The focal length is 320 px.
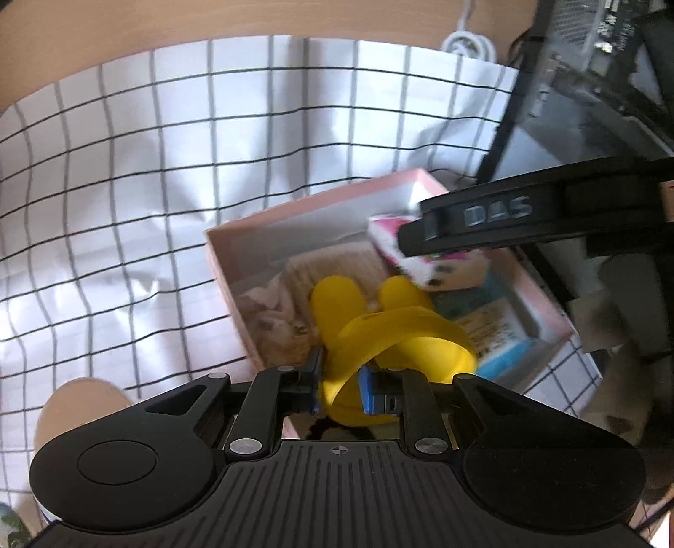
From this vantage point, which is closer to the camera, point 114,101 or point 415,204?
point 114,101

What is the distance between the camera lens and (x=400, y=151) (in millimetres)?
293

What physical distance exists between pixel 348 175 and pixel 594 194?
10.72 inches

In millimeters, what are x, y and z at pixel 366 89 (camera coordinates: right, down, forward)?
(26, -174, 255)

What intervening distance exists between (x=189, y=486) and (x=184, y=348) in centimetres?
19.4

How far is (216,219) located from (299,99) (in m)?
0.13

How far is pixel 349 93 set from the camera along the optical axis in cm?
25.7

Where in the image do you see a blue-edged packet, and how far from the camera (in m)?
(506, 350), 0.186 m

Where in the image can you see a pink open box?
(219, 261)

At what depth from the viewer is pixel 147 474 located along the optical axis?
0.04 meters

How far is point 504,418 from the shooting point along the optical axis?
64mm

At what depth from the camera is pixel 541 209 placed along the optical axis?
0.242 feet

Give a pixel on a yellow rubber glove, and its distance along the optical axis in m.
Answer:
[396,333], 0.141 m

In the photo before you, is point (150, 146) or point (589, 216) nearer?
point (589, 216)

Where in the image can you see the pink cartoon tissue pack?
(391, 240)

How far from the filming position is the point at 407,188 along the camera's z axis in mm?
277

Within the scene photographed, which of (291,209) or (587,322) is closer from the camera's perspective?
(587,322)

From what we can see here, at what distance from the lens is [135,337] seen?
8.45 inches

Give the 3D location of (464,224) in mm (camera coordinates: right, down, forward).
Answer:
(42, -18, 99)

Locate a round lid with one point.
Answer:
(80,405)

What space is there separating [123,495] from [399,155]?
322mm

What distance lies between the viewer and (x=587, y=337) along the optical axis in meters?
0.11
